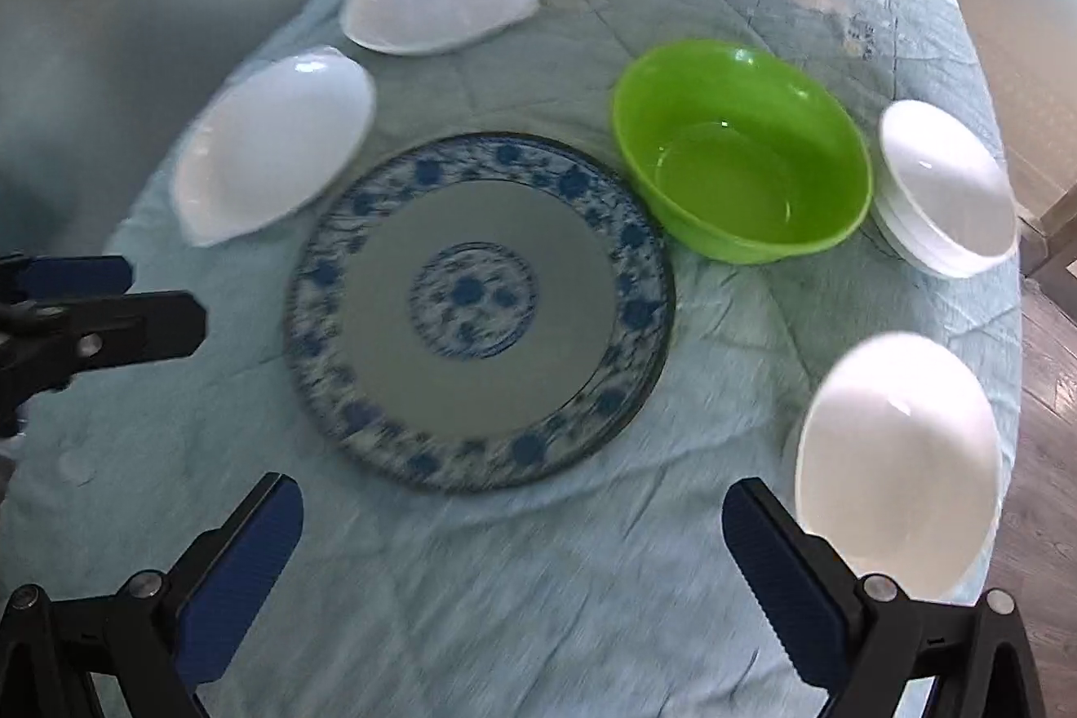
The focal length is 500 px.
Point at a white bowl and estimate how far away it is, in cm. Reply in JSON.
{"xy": [263, 149], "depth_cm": 28.5}
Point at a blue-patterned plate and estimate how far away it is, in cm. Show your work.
Location: (481, 300)
Edge pixels: (297, 381), (663, 243)
Span in pixels = sqrt((663 - 297)^2 + (381 - 243)^2) = 391 px
Physical span ≈ 18.7 cm
Distance = focal length * physical span / span in pixels = 500 * 18.7 / 391 = 23.9 cm
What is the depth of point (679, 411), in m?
0.204
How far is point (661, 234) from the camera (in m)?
0.229
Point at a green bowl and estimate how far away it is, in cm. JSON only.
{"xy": [744, 157], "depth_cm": 23.9}
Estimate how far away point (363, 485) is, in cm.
20.7
